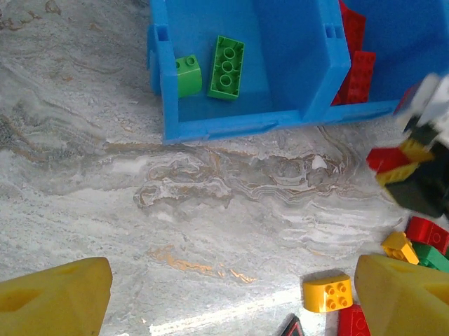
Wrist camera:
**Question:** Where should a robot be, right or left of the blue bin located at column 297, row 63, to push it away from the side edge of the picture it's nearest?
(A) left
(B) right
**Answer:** (B) right

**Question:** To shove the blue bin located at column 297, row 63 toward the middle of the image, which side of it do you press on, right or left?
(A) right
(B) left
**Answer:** (A) right

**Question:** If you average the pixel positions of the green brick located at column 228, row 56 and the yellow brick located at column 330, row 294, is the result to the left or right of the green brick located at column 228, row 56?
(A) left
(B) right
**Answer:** (B) right

